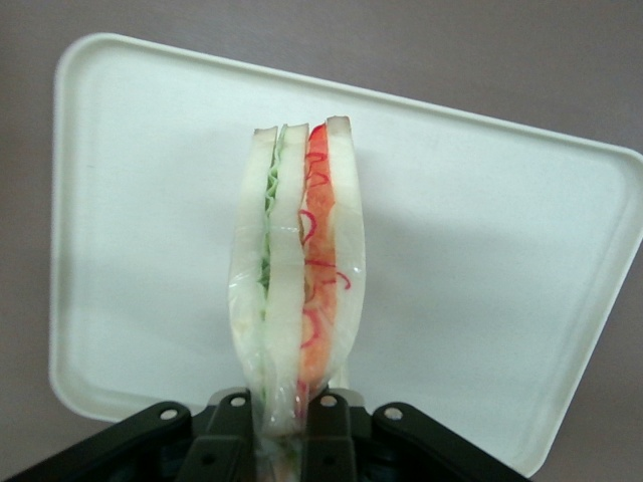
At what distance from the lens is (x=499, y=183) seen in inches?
10.07

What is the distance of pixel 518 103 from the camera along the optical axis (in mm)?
243

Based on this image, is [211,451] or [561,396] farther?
[561,396]

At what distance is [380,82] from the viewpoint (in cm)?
24.1

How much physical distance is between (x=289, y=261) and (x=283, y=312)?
0.017 metres

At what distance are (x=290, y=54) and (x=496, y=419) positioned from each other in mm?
305

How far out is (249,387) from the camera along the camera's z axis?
0.124 meters

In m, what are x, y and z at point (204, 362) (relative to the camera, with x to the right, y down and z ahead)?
(-0.090, 0.087, 0.291)

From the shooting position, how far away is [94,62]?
0.236 meters

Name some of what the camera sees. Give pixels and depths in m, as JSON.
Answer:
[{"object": "sandwich", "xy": [296, 291], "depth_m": 0.126}]

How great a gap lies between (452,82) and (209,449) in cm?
23.7

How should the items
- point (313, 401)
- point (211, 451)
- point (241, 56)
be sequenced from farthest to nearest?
point (241, 56), point (313, 401), point (211, 451)

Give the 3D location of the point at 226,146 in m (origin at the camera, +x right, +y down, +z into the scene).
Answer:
(-0.063, -0.064, 0.250)

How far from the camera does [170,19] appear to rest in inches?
9.15

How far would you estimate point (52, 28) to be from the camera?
23.4 cm

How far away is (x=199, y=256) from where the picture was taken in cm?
26.9

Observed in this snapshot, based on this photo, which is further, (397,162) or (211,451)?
(397,162)

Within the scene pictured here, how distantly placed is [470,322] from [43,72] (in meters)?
0.327
